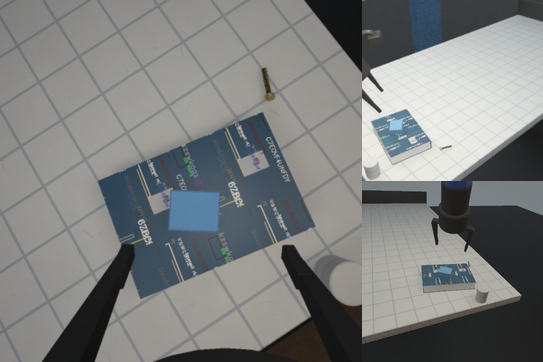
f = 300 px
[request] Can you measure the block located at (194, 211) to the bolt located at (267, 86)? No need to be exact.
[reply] Estimated: 165 millimeters.
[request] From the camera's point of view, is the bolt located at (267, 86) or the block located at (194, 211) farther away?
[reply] My answer is the bolt.
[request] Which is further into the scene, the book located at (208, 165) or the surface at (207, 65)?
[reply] The more distant is the surface at (207, 65).
